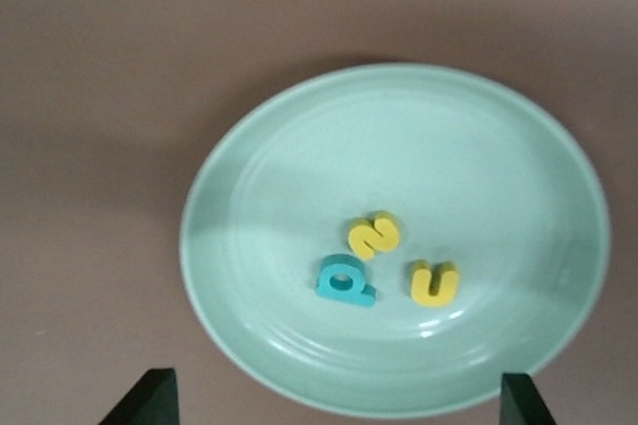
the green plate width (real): 19.4 cm
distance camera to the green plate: 26.0 cm
